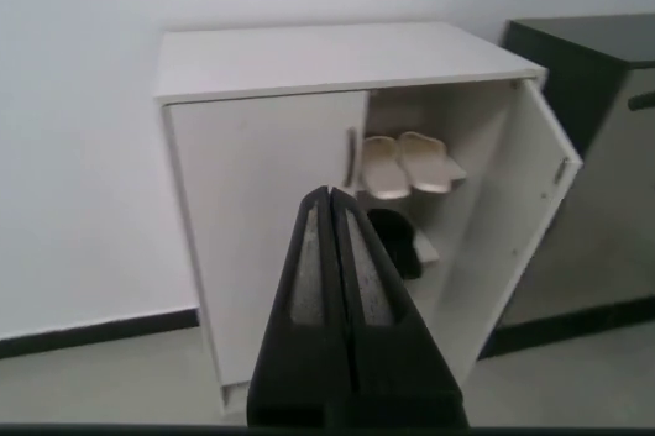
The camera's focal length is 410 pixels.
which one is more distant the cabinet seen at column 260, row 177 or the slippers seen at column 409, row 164 the slippers
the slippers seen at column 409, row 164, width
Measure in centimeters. 7.6 centimeters
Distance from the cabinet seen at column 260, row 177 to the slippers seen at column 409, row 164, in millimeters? 270 millimeters
